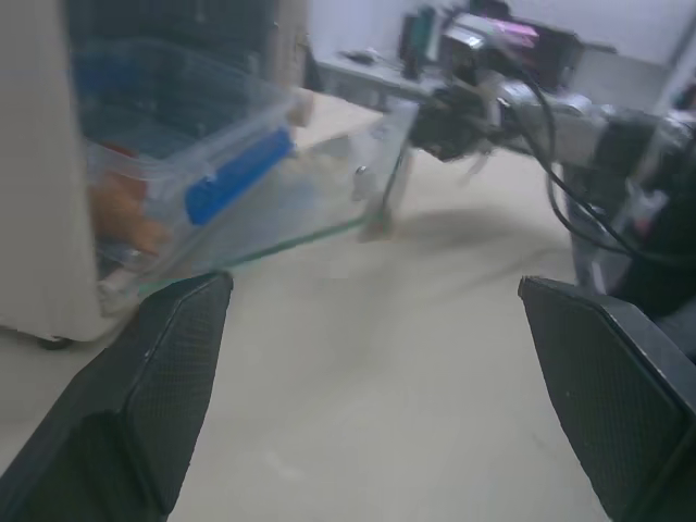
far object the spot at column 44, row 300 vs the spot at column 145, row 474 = the spot at column 44, row 300
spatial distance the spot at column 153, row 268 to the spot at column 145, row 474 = 0.19 m
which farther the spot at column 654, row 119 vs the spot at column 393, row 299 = the spot at column 654, row 119
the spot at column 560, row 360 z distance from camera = 0.08 m
